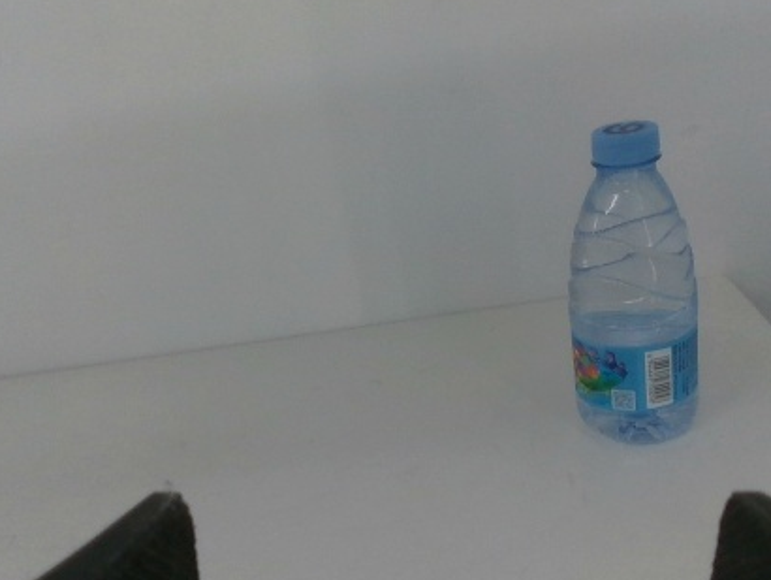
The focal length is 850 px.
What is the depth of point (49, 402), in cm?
59.6
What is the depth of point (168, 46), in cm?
56.2
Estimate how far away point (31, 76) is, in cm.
57.1
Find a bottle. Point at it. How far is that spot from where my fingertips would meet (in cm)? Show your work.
Where the fingertips would meet: pixel (457, 554), depth ≈ 11.9 cm
Bottle: pixel (632, 289), depth ≈ 41.3 cm
Forward = object depth - fingertip depth = 41.3 - 11.9 = 29.4 cm
Right of the fingertips ≈ 10.2 cm
Down from the fingertips ≈ -5.0 cm
Total distance = sqrt(forward^2 + right^2 + down^2) = sqrt(29.4^2 + 10.2^2 + (-5.0)^2) = 31.5 cm
